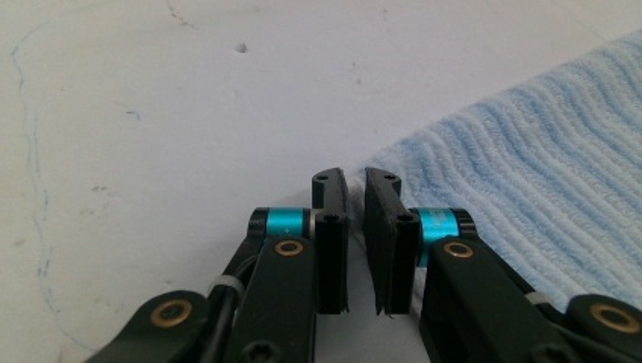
Depth of the spot at pixel x=433, y=150 from the viewer? (Unit: cm) Tell me briefly. Along the camera's viewing axis, the spot at pixel x=433, y=150 is 10.9 cm out.
How far would I have to move to get from the towel at pixel x=530, y=182 to the spot at pixel x=300, y=269 in a straight line? (Unit: cm) Tell me briefly. The towel at pixel x=530, y=182 and the spot at pixel x=300, y=269 are 9.7 cm apart.
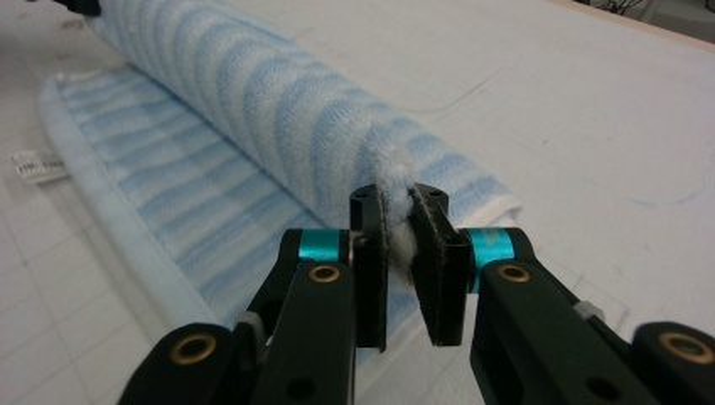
Depth of the spot at pixel x=81, y=259 from the viewer? (Unit: cm) Tell me briefly. Along the camera's viewing axis, the spot at pixel x=81, y=259 is 16.1 cm out.
How far would I have to move to get from the spot at pixel x=624, y=297 to the spot at pixel x=81, y=259 in a straight line? (Unit: cm) Tell me briefly. The spot at pixel x=624, y=297 and the spot at pixel x=81, y=259 are 23.3 cm apart.
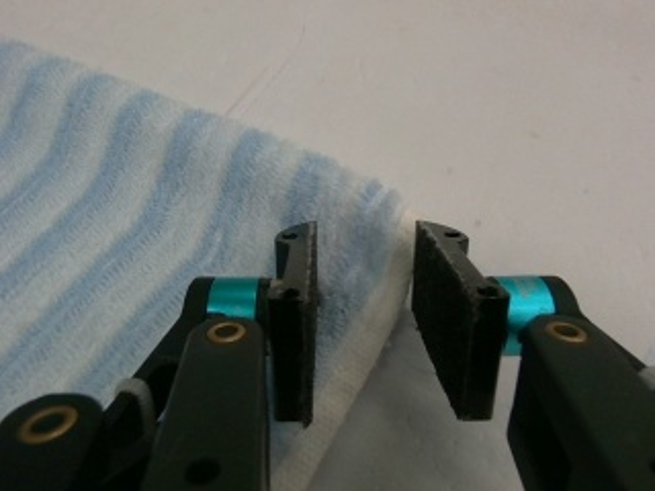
Depth of the spot at pixel x=318, y=129 from the viewer? (Unit: cm) Tell me briefly. Along the camera's viewing axis, the spot at pixel x=318, y=129 is 14.1 cm out.
How far would I have to move to get from the towel at pixel x=72, y=236 to the spot at pixel x=293, y=344 in a straight line? (Unit: cm) Tell me briefly. The towel at pixel x=72, y=236 and the spot at pixel x=293, y=344 are 6.9 cm apart.
